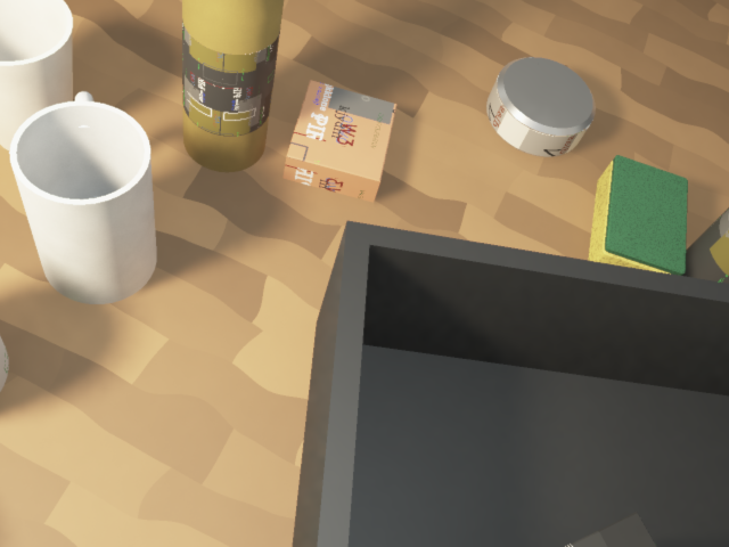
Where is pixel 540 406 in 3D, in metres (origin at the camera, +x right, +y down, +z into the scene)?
(0.117, 0.088, 0.516)

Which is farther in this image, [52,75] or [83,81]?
[83,81]

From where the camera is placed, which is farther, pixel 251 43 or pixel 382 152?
pixel 382 152

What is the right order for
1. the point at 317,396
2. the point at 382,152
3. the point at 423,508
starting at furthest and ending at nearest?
the point at 382,152
the point at 423,508
the point at 317,396

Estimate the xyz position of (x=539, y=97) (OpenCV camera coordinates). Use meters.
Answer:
(0.140, -0.141, 0.622)

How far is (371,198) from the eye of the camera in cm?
57.6

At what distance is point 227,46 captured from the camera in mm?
466

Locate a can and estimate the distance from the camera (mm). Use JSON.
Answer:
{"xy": [540, 106], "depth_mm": 617}

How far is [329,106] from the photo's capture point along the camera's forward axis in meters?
0.58

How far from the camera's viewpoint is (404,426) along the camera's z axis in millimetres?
490

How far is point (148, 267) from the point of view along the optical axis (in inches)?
19.70

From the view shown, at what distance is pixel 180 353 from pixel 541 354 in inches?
9.17

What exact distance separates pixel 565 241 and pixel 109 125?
0.34m

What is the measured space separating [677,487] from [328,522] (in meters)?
0.28

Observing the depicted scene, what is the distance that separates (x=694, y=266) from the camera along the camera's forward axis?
0.56 meters

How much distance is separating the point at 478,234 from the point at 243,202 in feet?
0.58

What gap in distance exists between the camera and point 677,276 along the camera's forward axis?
1.454 feet

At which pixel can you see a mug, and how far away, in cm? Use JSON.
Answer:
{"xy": [88, 165], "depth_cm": 48.3}

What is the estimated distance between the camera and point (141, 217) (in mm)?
449

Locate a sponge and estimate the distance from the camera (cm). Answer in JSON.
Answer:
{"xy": [640, 218], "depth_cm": 57.6}
